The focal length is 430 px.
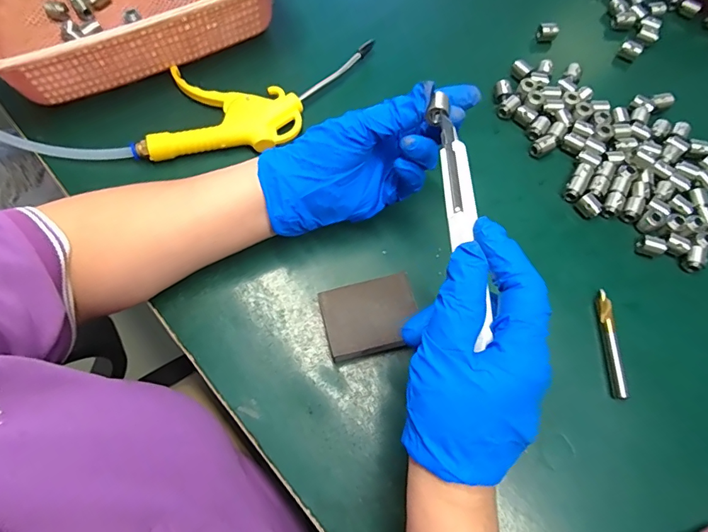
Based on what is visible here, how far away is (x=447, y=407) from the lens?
206 mm

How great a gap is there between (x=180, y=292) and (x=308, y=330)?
10.7 centimetres

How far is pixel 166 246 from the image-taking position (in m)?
0.303

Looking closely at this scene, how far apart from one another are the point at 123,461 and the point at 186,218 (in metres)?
0.156

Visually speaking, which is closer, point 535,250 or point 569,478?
point 569,478

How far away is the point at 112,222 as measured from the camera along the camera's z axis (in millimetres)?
292

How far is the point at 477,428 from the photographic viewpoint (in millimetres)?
203

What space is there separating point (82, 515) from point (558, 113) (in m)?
0.448

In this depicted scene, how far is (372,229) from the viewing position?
0.366 metres

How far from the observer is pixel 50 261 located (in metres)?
0.270

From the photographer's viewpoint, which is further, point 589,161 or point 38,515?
point 589,161

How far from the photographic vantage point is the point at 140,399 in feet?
0.871

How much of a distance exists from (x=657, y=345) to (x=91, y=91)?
529 millimetres

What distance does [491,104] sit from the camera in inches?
16.39

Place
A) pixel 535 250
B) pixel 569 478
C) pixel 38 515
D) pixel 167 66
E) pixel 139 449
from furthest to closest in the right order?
pixel 167 66, pixel 535 250, pixel 569 478, pixel 139 449, pixel 38 515

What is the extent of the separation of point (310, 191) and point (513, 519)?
260mm

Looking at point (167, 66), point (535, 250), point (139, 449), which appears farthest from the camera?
point (167, 66)

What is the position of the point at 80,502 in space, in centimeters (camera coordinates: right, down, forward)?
(-12.2, 10.5, 19.2)

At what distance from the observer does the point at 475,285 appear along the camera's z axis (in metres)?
0.212

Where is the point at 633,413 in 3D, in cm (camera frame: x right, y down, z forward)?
(20.2, 10.6, 31.1)

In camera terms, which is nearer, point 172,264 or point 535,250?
point 172,264

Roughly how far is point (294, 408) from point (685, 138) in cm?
41.2

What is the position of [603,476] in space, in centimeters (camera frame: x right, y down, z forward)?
(17.1, 14.5, 29.6)
